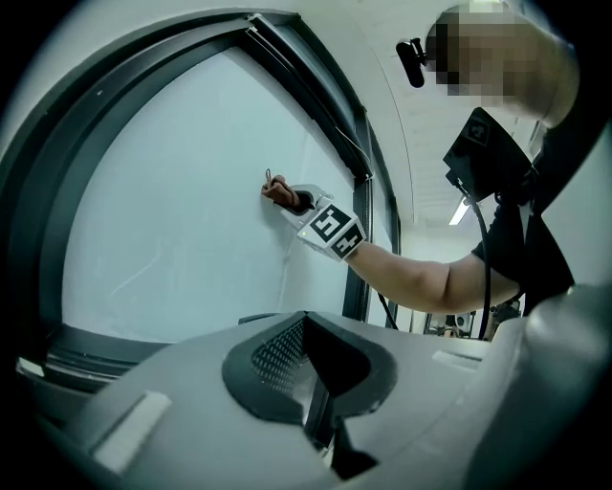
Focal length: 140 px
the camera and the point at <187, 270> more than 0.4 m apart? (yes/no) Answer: no
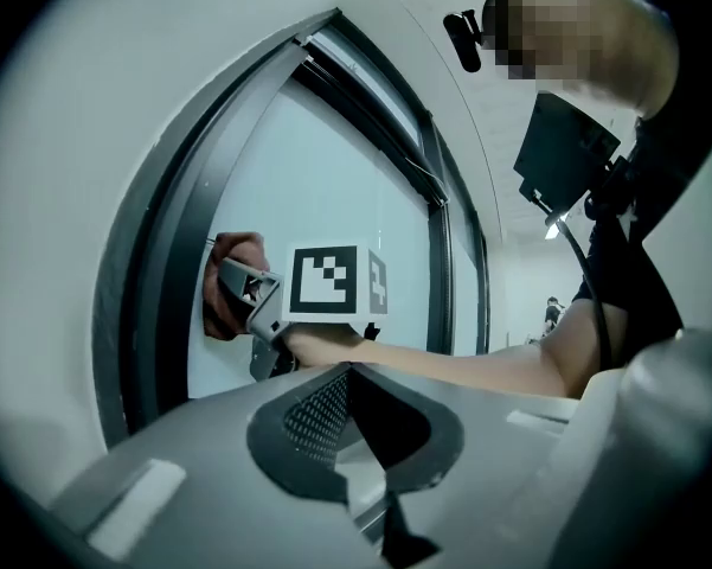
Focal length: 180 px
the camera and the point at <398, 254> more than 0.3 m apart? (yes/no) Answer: yes
